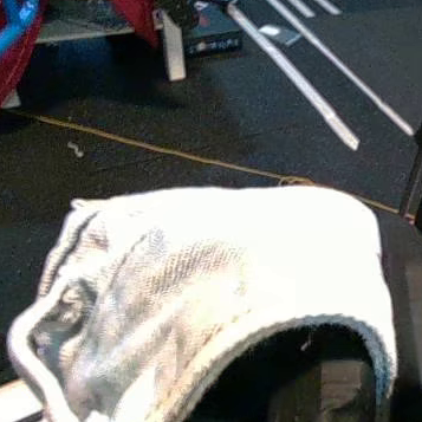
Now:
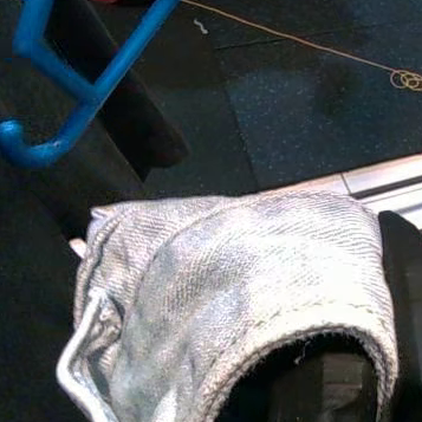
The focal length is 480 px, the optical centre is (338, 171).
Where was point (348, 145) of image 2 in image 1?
hidden
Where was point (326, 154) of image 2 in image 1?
hidden
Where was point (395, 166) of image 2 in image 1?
hidden
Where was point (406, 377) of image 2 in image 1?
on the gripper
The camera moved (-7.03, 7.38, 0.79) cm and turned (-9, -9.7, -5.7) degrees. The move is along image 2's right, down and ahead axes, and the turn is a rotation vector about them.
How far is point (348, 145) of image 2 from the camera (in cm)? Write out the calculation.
Same point in image 1: hidden, so can't triangulate
Depth ≈ 105.2 cm
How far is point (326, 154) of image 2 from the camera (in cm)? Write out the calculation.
Same point in image 1: hidden, so can't triangulate
Depth ≈ 103.4 cm
